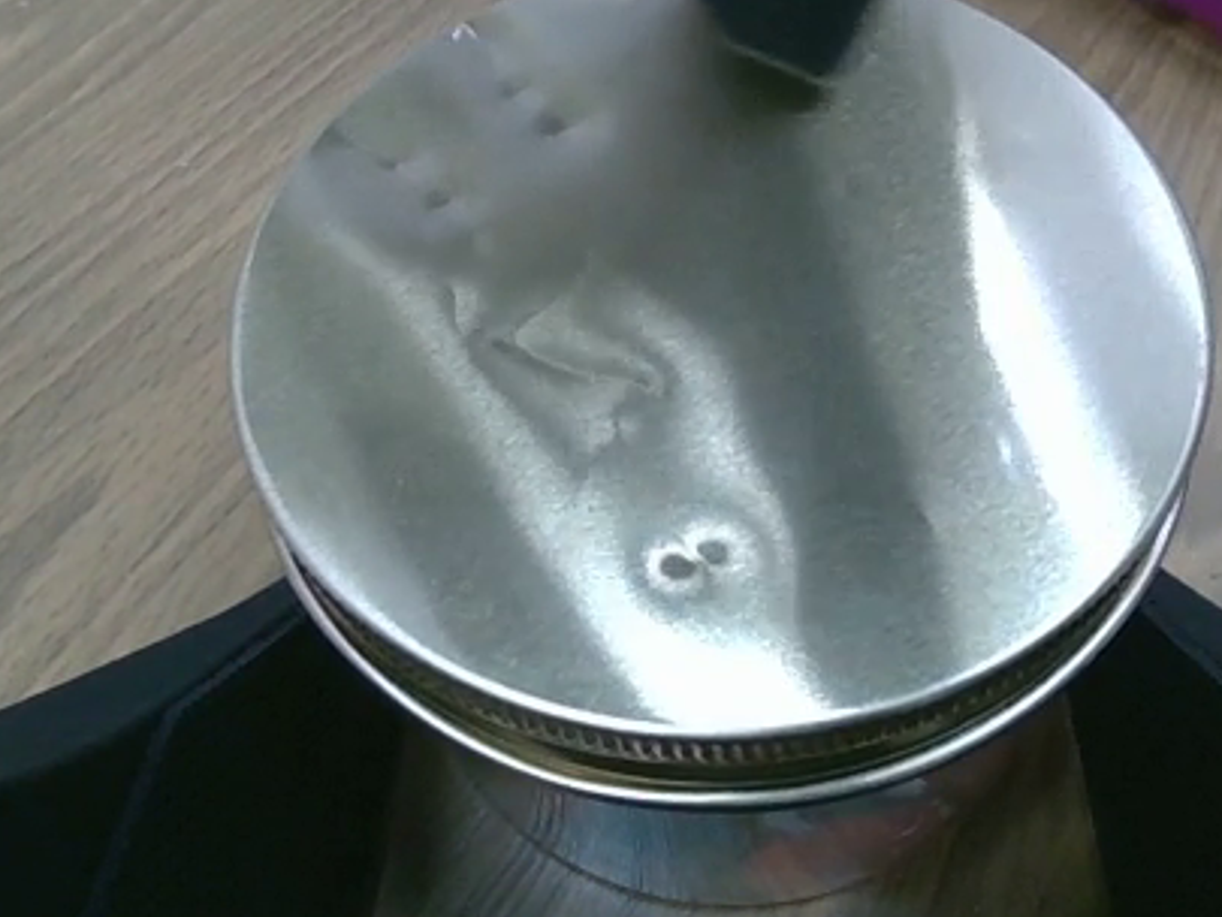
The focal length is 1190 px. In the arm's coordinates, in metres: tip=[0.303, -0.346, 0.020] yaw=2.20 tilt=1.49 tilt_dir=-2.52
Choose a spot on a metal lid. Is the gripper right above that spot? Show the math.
Metal lid: at (716, 429)
Where the gripper would land: (738, 546)
Offset right in the image ≈ -0.001 m
Offset up in the image ≈ -0.020 m (as if seen from straight overhead; perspective puts the point's pixel above the landing spot)
Image right, in the arm's axes = (cos(yaw), sin(yaw)) = (cos(2.20), sin(2.20)) = (-0.589, 0.808)
Image up, in the arm's axes = (-sin(yaw), cos(yaw)) = (-0.808, -0.589)
Move = offset right × image right + offset up × image up = -0.001 × (-0.589, 0.808) + (-0.020) × (-0.808, -0.589) = (0.017, 0.011) m
Target = tip + move = (0.303, -0.346) + (0.017, 0.011) = (0.320, -0.335) m
Length of the move = √(0.017² + 0.011²) = 0.02025 m
Lined up (within 0.02 m)? 0.02025 ≥ 0.02, so no
